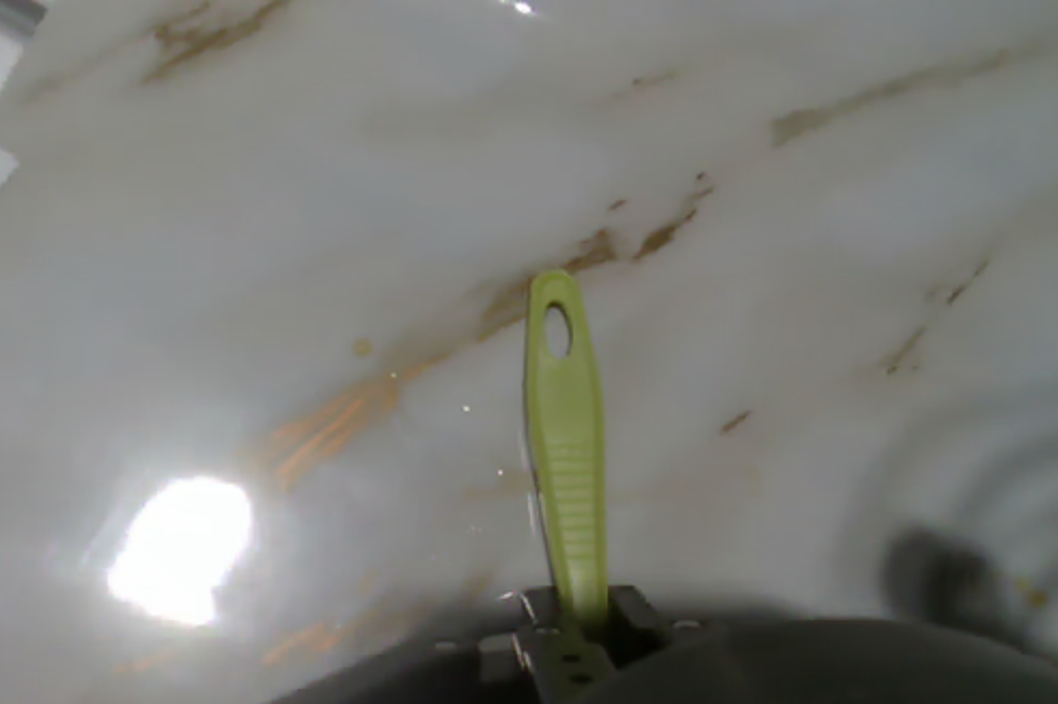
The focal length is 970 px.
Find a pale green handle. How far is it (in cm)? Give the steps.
Location: (561, 379)
Opposite edges: (530, 455), (601, 451)
Span in pixels = √((601 - 530)² + (455 - 451)²) = 71 px
Actual span ≈ 1.6 cm
Depth = focal length × actual span / span in pixels = 970 × 1.6 / 71 = 21.9 cm
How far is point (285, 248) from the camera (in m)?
0.224
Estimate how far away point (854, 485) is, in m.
0.226
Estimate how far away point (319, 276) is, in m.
0.223
